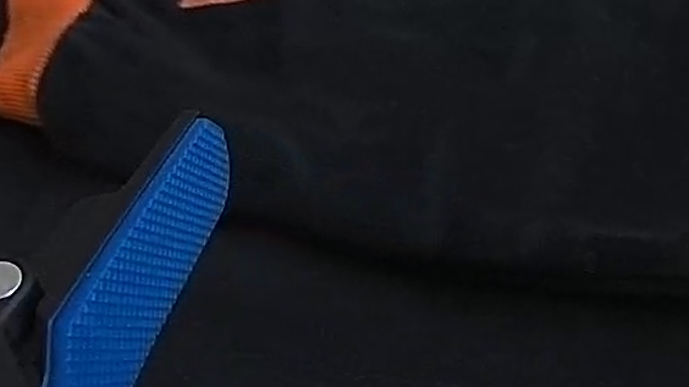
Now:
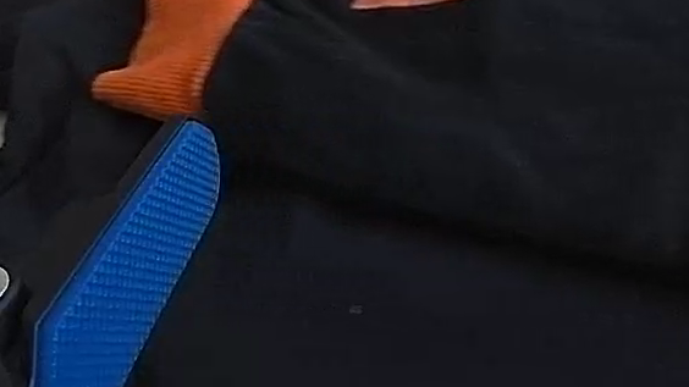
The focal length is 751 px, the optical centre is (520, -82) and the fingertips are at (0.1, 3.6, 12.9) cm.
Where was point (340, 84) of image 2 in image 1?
[147, 82]
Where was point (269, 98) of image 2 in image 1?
[88, 97]
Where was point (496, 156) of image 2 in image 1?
[270, 148]
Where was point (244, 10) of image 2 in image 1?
[81, 14]
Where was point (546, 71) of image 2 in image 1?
[330, 62]
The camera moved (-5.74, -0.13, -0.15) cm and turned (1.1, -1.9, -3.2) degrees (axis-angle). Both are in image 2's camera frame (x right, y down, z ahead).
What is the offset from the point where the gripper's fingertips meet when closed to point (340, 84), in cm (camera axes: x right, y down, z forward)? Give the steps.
In image 1: (147, 82)
Lens distortion: too large to triangulate
Depth by eye ≈ 20.5 cm
Right of the camera ≈ -5.1 cm
Down from the camera ≈ 4.7 cm
From the fingertips = (right, down, depth) - fingertips = (-5.1, 4.7, 20.5) - (0.1, 3.6, 12.9) = (-5.2, 1.1, 7.6) cm
Is that point where the fingertips would close? no
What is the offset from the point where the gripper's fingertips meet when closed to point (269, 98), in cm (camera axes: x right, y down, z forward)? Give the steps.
In image 1: (88, 97)
Lens distortion: too large to triangulate
Depth by eye ≈ 20.0 cm
Right of the camera ≈ -7.1 cm
Down from the camera ≈ 5.1 cm
From the fingertips = (right, down, depth) - fingertips = (-7.1, 5.1, 20.0) - (0.1, 3.6, 12.9) = (-7.2, 1.5, 7.1) cm
Is that point where the fingertips would close? no
